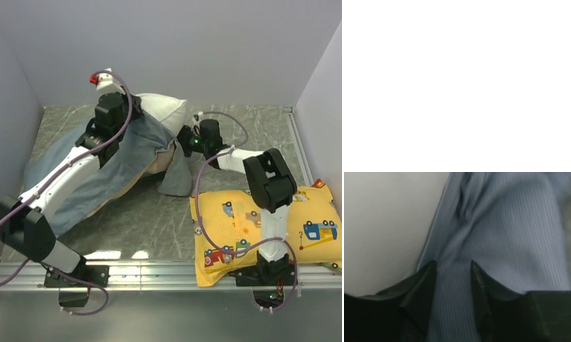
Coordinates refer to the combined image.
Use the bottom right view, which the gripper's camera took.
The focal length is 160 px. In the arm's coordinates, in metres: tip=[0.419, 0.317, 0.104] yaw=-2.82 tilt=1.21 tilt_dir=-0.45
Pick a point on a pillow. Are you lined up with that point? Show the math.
Pillow: pixel (379, 210)
Spot straight below the gripper: (452, 264)
Error right in the image ≈ 0.001 m
Error up in the image ≈ 0.049 m
Image right, in the arm's axes = (cos(yaw), sin(yaw)) = (cos(-2.82), sin(-2.82)) = (-0.949, -0.316)
Image up, in the arm's axes = (-sin(yaw), cos(yaw)) = (0.316, -0.949)
Move = error right * image right + error up * image up = 0.001 * (-0.949, -0.316) + 0.049 * (0.316, -0.949) = (0.015, -0.047) m
Target = tip + move = (0.419, 0.317) + (0.015, -0.047) = (0.434, 0.270) m
Length of the move = sqrt(0.015^2 + (-0.047)^2) = 0.049 m
Lined up (within 0.02 m)? 0.049 >= 0.02, so no
